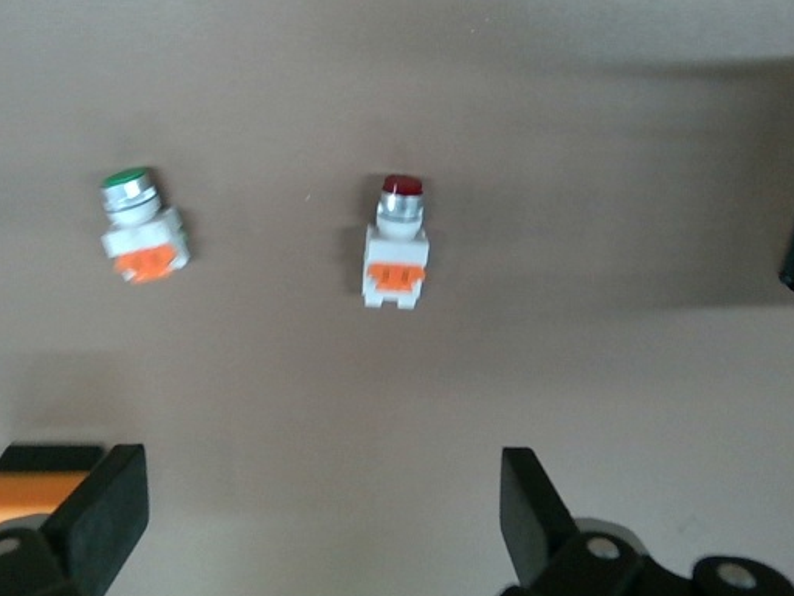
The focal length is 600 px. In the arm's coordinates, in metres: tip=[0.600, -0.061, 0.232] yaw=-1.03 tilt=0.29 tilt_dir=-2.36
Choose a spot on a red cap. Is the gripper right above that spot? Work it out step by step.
Red cap: at (403, 185)
Going straight down, the gripper lands at: (316, 216)
Error right in the image ≈ 0.052 m
Error up in the image ≈ 0.023 m
Image right, in the arm's axes = (cos(yaw), sin(yaw)) = (cos(-1.03), sin(-1.03)) = (0.515, -0.857)
Image up, in the arm's axes = (-sin(yaw), cos(yaw)) = (0.857, 0.515)
Move = error right × image right + error up × image up = 0.052 × (0.515, -0.857) + 0.023 × (0.857, 0.515) = (0.046, -0.033) m
Goal = tip + move = (0.600, -0.061) + (0.046, -0.033) = (0.646, -0.094) m
Length of the move = √(0.046² + (-0.033)²) = 0.057 m
Lined up (within 0.02 m)? 0.057 ≥ 0.02, so no
